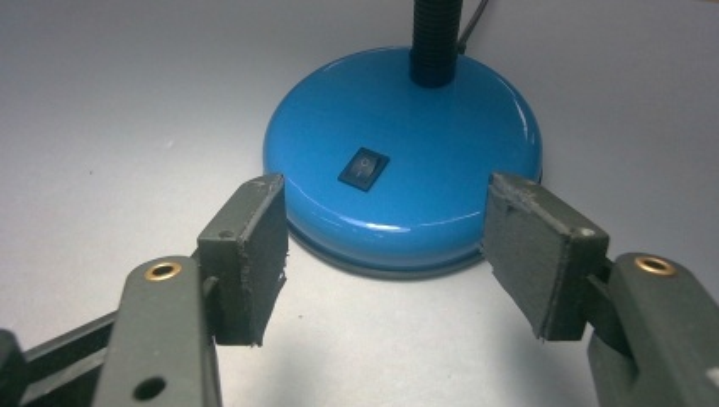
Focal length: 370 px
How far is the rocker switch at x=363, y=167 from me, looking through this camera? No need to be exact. about 16 cm
